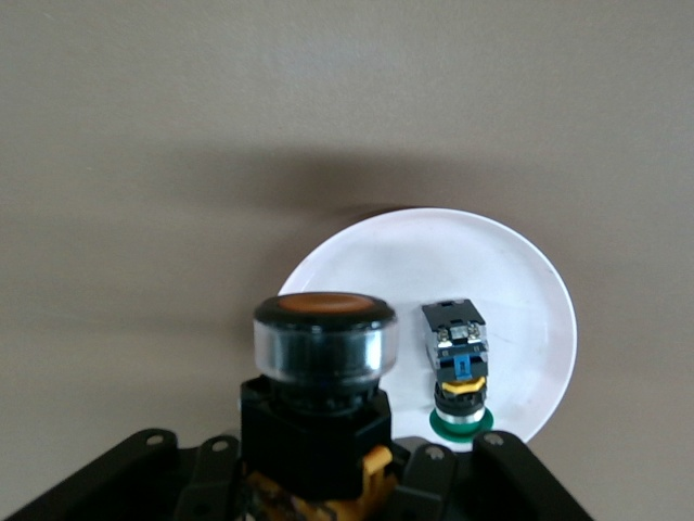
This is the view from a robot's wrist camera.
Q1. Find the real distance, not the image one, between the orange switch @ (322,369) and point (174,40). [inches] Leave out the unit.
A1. 7.8

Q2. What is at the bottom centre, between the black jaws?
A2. A push-button switch

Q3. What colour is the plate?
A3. The plate is white.

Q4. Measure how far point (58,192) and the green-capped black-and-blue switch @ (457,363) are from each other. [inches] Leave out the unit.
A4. 9.5

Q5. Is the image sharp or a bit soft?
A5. A bit soft and grainy

